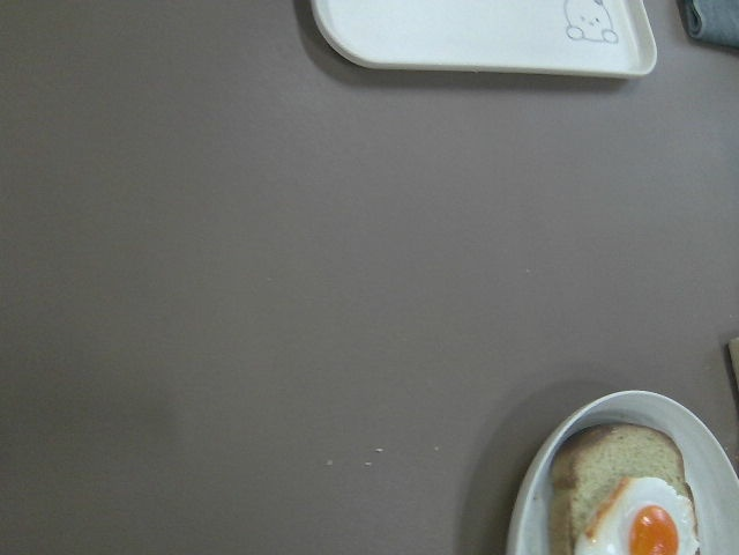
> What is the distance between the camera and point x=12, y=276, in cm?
about 22.7 centimeters
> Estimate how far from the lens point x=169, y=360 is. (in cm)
about 24.7 centimeters
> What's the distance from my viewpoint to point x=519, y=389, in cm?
about 33.1 centimeters
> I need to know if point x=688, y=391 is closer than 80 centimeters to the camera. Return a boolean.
true
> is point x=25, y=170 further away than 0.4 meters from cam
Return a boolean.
false
